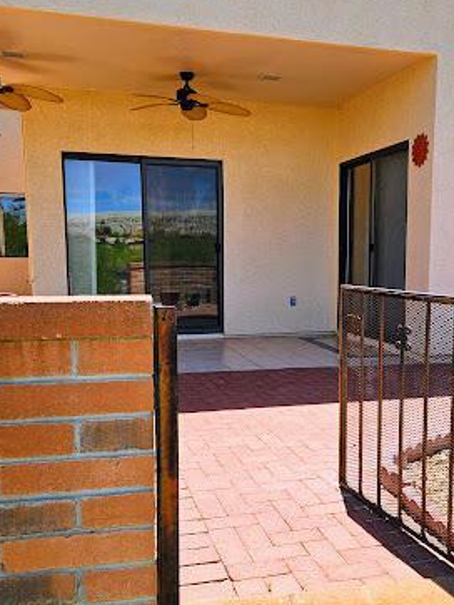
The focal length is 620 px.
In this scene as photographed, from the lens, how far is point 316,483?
2750mm

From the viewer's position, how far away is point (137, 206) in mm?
7907

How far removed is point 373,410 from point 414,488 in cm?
53

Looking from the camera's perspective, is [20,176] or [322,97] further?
[20,176]

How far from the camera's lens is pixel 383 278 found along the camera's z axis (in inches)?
280

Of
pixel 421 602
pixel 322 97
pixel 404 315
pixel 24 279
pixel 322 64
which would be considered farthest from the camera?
pixel 24 279

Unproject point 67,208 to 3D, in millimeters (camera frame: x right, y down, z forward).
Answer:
(-1894, -1111, 7761)

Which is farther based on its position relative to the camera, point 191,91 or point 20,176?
point 20,176

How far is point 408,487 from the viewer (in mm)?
2428

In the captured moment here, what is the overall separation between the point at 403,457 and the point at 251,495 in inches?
27.7

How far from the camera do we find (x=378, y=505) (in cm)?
237

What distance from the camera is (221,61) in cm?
612

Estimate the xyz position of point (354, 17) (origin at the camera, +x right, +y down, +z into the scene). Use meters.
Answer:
(1.10, -2.43, 5.48)

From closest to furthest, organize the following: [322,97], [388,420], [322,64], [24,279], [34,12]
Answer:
[388,420] → [34,12] → [322,64] → [322,97] → [24,279]

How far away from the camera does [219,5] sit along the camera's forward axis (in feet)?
17.2

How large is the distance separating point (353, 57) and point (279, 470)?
433cm

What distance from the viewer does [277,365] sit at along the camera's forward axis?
5.97 m

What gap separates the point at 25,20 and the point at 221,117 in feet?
10.1

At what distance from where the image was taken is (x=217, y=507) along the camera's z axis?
2510mm

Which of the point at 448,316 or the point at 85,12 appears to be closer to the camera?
the point at 448,316

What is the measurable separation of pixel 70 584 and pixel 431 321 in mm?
1357

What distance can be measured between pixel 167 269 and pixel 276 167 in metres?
1.88

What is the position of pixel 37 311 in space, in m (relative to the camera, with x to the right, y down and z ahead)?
(-0.42, 0.02, 1.44)
